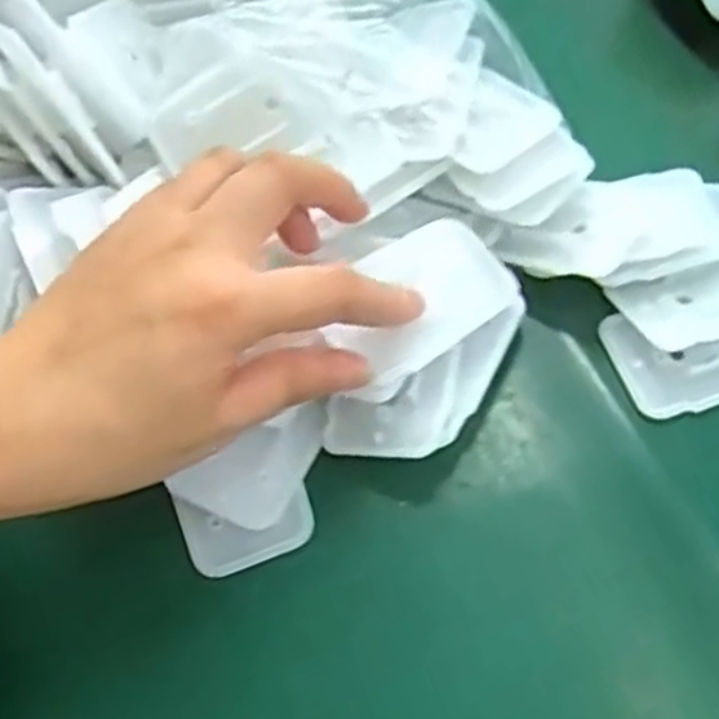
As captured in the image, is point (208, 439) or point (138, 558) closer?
point (208, 439)

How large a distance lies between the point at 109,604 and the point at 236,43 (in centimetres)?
20.4

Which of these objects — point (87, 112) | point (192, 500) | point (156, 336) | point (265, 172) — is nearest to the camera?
point (156, 336)

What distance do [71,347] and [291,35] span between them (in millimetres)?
148

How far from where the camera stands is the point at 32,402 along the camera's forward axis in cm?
24.9

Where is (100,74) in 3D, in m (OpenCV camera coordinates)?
(-0.096, -0.106, 0.343)

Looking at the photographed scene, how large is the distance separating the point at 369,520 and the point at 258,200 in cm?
11.4

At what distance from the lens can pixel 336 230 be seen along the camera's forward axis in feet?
1.076

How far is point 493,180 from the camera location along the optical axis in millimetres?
335

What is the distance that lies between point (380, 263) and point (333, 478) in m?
0.077

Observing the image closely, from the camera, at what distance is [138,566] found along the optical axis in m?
0.304

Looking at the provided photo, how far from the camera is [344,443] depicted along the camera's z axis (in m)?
0.320

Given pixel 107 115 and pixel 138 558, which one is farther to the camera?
pixel 107 115

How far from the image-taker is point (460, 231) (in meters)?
0.330

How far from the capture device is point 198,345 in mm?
252

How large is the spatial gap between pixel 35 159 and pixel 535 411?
21.5cm

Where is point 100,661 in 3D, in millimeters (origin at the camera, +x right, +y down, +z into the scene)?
(-83, 97, 300)

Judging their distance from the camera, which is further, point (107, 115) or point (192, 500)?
point (107, 115)

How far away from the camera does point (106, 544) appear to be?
301 millimetres

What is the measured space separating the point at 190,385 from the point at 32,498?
54 mm

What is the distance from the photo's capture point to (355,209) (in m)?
0.313

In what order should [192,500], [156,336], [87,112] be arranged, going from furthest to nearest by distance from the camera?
1. [87,112]
2. [192,500]
3. [156,336]

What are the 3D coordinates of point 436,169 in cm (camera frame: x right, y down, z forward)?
(2.8, -7.0, 33.8)
